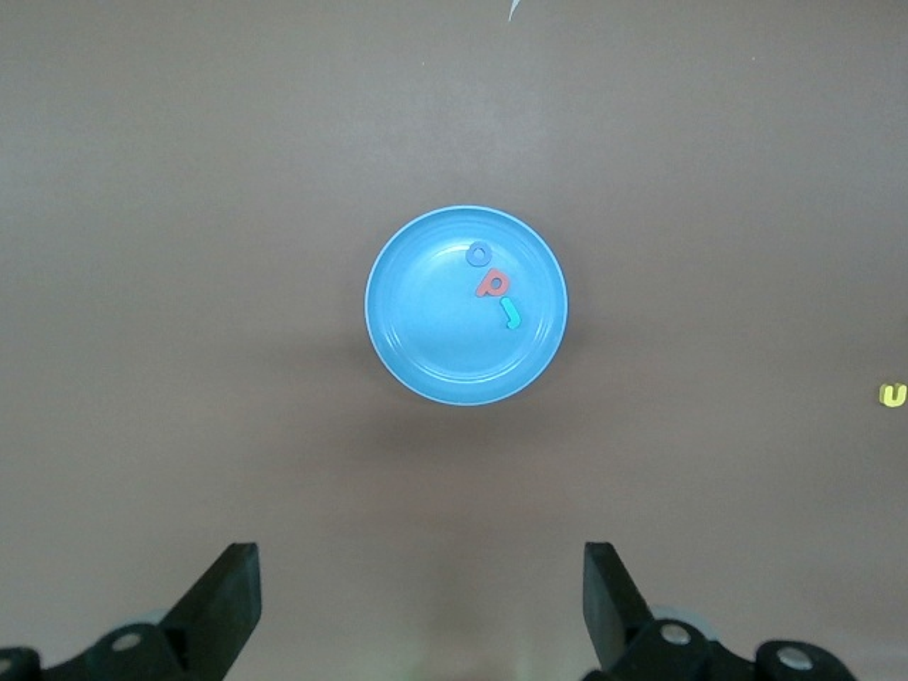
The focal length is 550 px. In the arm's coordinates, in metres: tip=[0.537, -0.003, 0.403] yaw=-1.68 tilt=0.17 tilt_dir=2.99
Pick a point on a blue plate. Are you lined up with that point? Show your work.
Blue plate: pixel (464, 290)
Where the gripper would land: (450, 307)
Error right in the image ≈ 0.014 m
Error up in the image ≈ 0.018 m
Image right, in the arm's axes = (cos(yaw), sin(yaw)) = (cos(-1.68), sin(-1.68)) = (-0.109, -0.994)
Image up, in the arm's axes = (-sin(yaw), cos(yaw)) = (0.994, -0.109)
Move = error right × image right + error up × image up = 0.014 × (-0.109, -0.994) + 0.018 × (0.994, -0.109) = (0.016, -0.016) m
Target = tip + move = (0.537, -0.003) + (0.016, -0.016) = (0.553, -0.019) m
Length of the move = √(0.016² + (-0.016)²) = 0.023 m
Lined up (within 0.02 m)? 0.023 ≥ 0.02, so no
